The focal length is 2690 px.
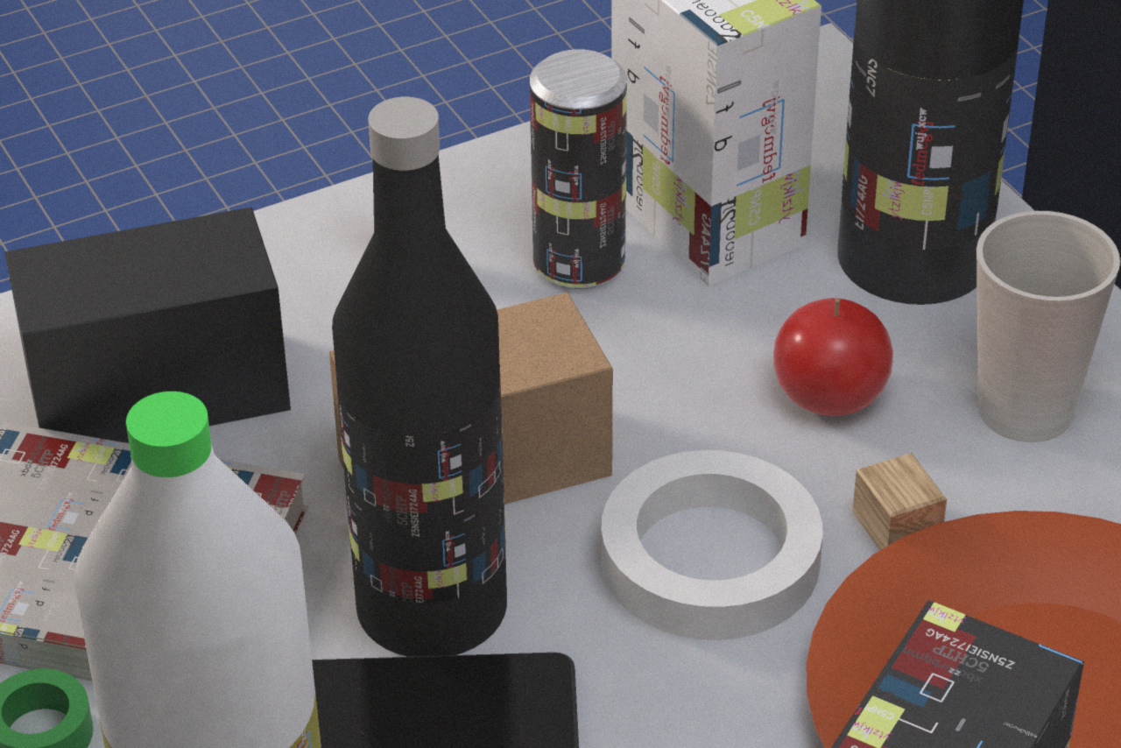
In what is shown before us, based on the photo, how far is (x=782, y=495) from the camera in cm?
137.4

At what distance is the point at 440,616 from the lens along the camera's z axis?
1305 mm

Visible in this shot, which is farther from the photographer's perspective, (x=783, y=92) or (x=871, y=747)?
(x=783, y=92)

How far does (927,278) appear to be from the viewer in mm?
1509

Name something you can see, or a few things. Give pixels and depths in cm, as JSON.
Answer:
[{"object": "cup", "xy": [1039, 330], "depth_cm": 137.4}]

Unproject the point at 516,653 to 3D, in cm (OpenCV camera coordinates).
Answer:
(-2.2, 13.7, 131.6)

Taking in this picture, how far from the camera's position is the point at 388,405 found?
47.82 inches

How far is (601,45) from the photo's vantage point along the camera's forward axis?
3090 mm

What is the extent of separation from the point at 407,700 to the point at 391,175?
0.28 metres

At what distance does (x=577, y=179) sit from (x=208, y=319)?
22.1 centimetres

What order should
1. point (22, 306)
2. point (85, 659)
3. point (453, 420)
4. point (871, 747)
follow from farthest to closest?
point (22, 306), point (85, 659), point (453, 420), point (871, 747)

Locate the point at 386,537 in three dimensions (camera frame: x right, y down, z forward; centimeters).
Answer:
(-8.2, 7.7, 127.4)

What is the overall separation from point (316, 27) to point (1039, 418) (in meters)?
1.83

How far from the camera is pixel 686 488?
54.74 inches

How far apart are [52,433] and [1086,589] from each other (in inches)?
21.22

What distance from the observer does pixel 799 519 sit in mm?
1361

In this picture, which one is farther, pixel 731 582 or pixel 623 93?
pixel 623 93

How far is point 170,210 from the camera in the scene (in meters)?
2.87
